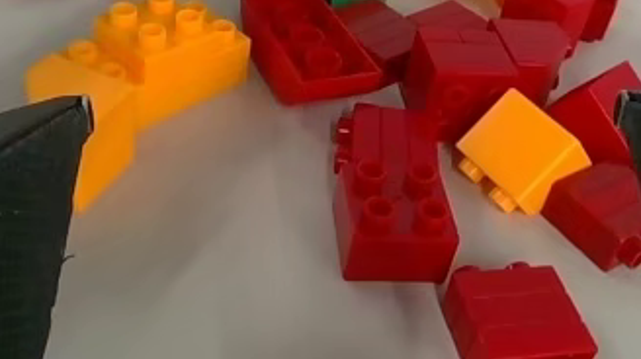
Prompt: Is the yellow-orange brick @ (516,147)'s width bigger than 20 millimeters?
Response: Yes.

